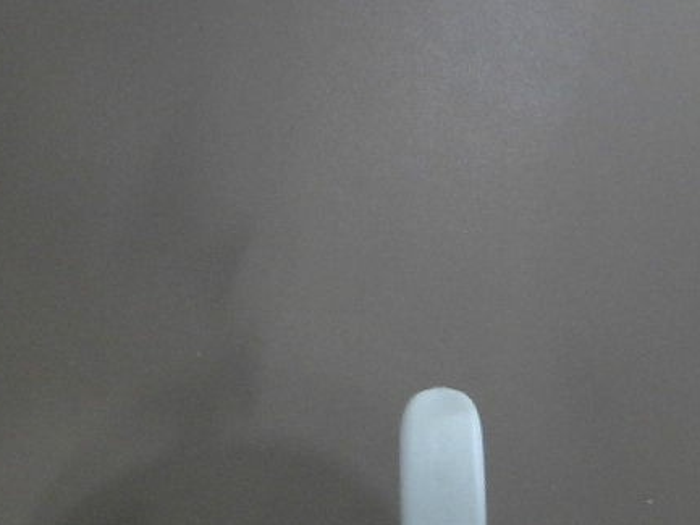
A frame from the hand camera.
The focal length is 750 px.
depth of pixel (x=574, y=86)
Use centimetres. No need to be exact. Pixel (x=574, y=86) has a depth from the camera of 31 centimetres.
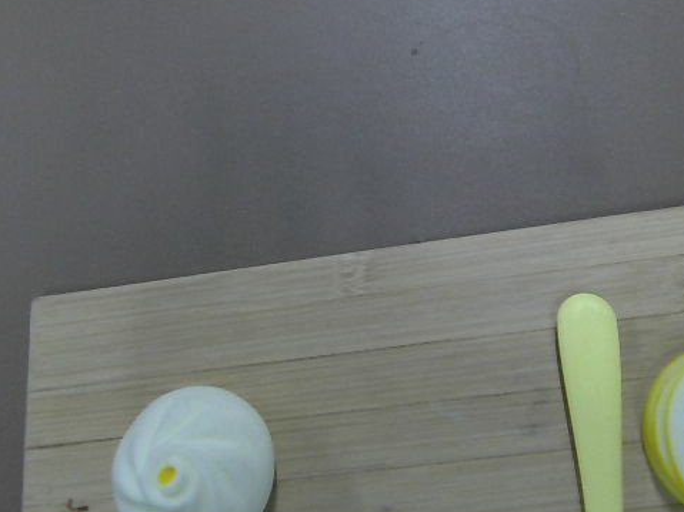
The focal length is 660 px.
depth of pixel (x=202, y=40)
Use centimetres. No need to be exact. Pixel (x=202, y=40) has a depth from the camera of 34 centimetres.
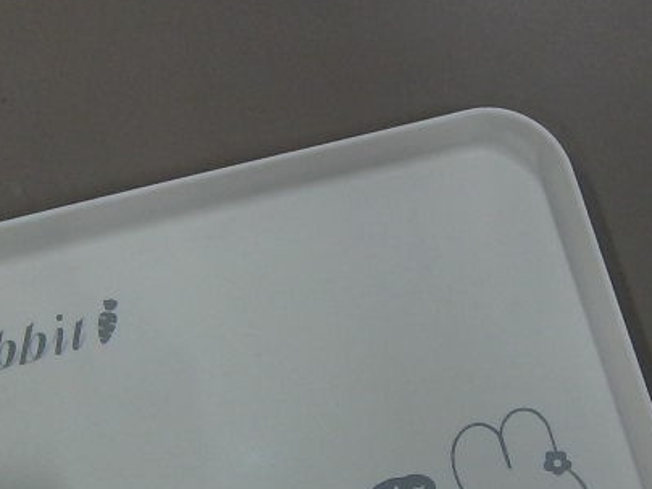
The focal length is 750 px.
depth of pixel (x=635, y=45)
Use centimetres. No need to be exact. Pixel (x=635, y=45) has a depth from the camera of 33 centimetres.
